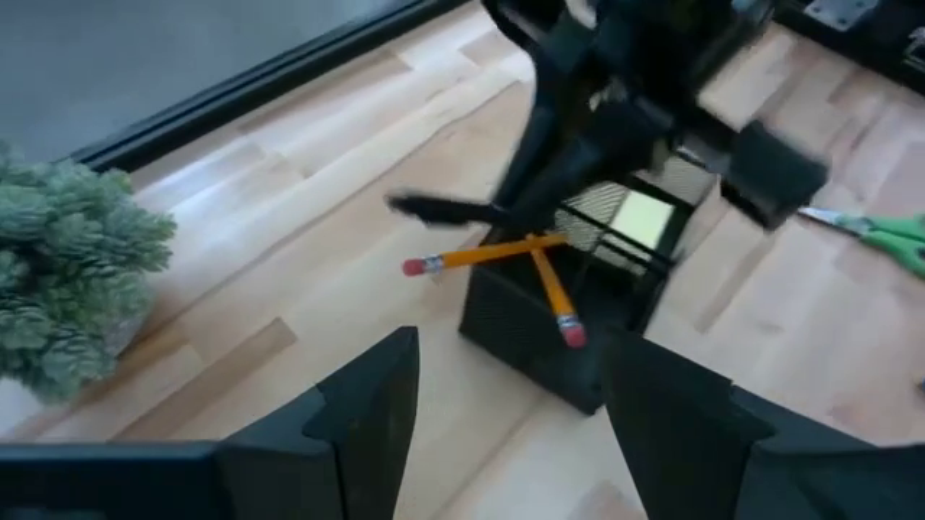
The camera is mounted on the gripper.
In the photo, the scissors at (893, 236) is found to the right of the gripper.
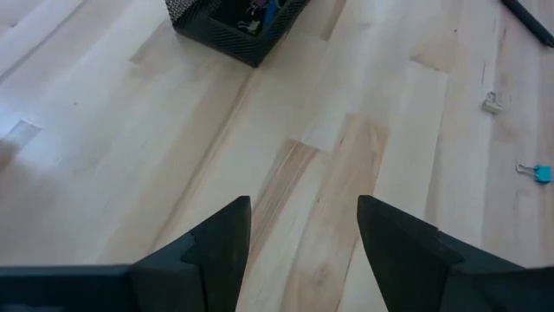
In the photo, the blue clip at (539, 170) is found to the right of the gripper.
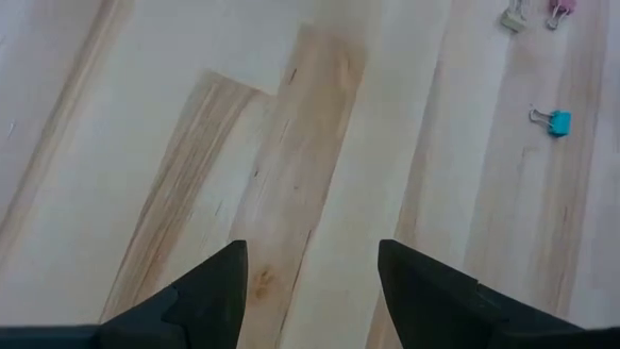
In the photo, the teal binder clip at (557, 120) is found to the right of the gripper.
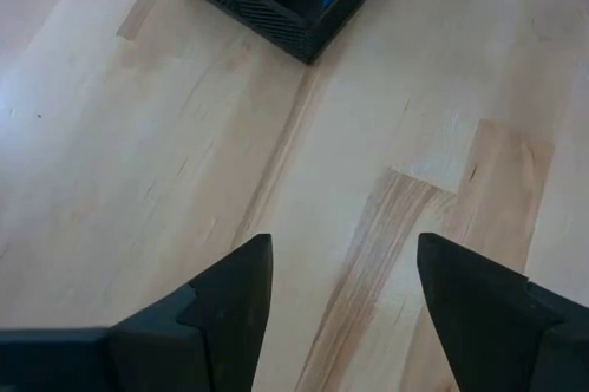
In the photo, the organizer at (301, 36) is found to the left of the gripper.
